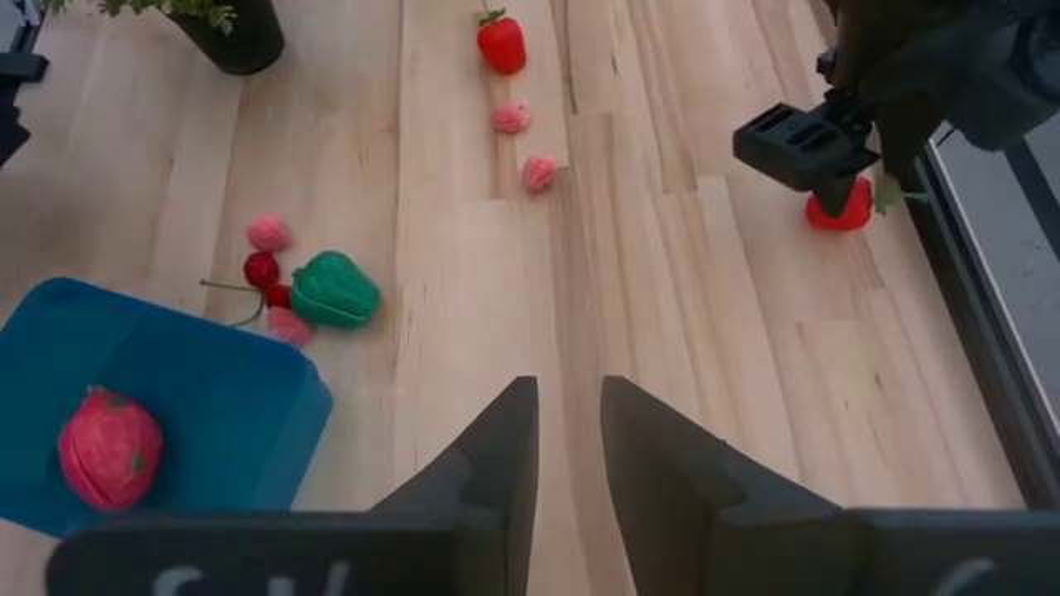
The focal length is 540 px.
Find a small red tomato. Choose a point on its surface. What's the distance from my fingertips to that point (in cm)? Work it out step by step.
Where the fingertips would meet: pixel (577, 391), depth ≈ 10.9 cm
Small red tomato: pixel (502, 47), depth ≈ 44.2 cm
Ahead = object depth − fingertip depth = 44.2 − 10.9 = 33.3 cm
Right of the fingertips ≈ -2.9 cm
Down from the fingertips ≈ -22.8 cm
Distance = √(ahead² + right² + down²) = √(33.3² + (-2.9)² + (-22.8)²) = 40.5 cm
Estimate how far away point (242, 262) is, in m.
0.40
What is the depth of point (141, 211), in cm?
42.0
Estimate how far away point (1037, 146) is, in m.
1.42
